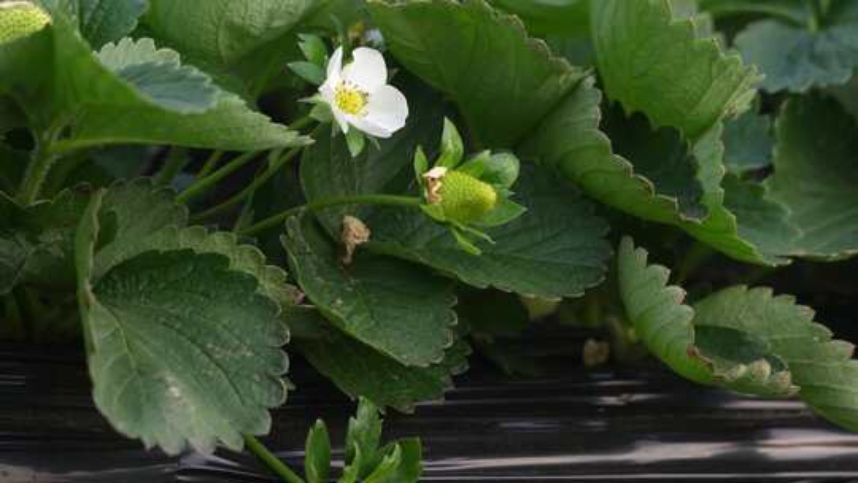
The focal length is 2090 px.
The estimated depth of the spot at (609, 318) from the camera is 0.67 meters.
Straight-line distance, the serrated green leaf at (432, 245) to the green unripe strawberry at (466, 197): 0.04 meters.
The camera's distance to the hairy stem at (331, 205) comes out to 0.59 meters.
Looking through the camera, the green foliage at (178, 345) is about 0.54 meters away.
